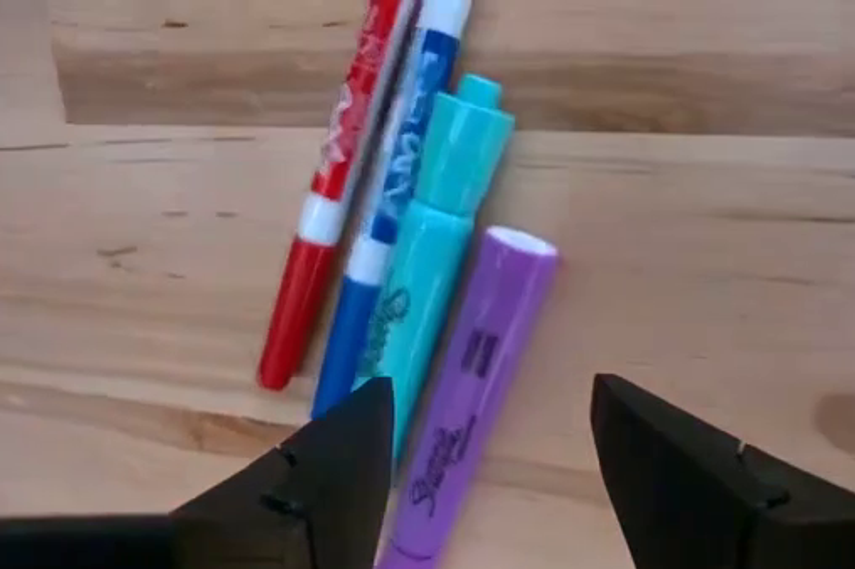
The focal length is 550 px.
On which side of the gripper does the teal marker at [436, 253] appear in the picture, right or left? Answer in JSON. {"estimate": "left"}
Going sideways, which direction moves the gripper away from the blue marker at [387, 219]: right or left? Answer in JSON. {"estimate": "right"}
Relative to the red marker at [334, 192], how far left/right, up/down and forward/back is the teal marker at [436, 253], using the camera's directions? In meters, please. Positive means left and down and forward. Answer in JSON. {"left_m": -0.025, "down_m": 0.016, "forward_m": -0.007}
